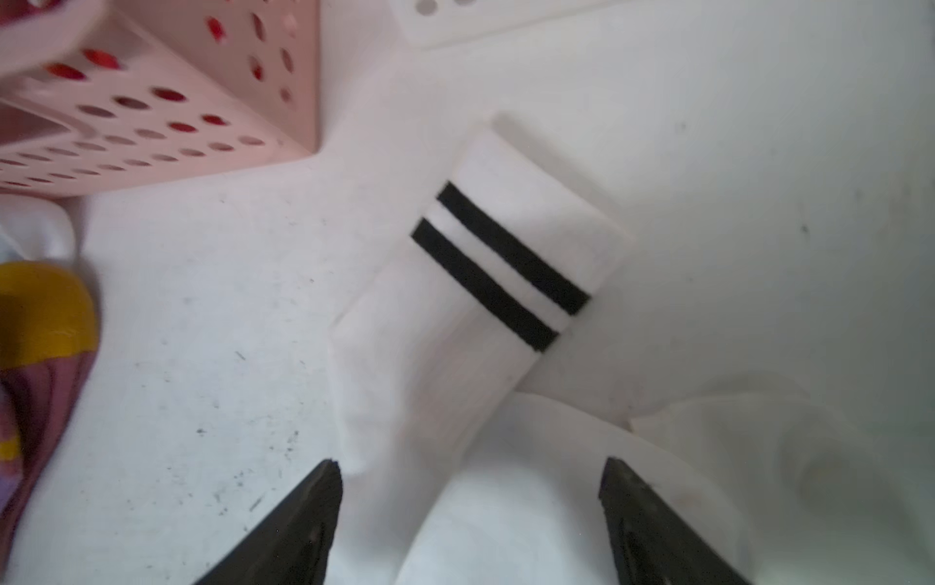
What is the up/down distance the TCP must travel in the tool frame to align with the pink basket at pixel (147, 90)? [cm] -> 9.4 centimetres up
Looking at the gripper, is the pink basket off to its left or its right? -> left
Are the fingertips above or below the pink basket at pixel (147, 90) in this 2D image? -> below
